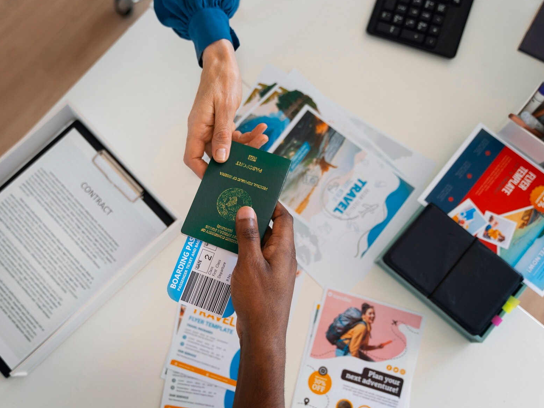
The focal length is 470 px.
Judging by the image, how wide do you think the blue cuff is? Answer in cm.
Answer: 5.9
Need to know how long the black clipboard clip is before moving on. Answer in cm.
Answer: 9.0
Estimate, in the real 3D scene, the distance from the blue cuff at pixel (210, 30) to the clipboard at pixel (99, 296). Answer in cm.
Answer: 40.6
